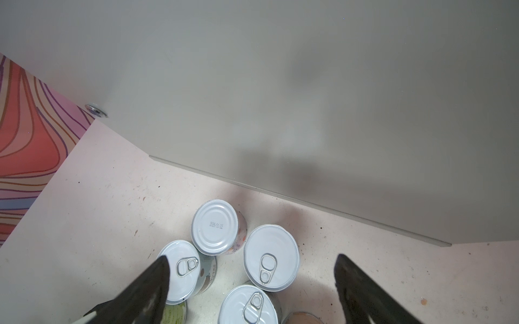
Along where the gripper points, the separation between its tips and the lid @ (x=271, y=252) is 10.3cm.
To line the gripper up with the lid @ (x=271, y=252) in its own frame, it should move 3.2cm to the right and 12.3cm down.
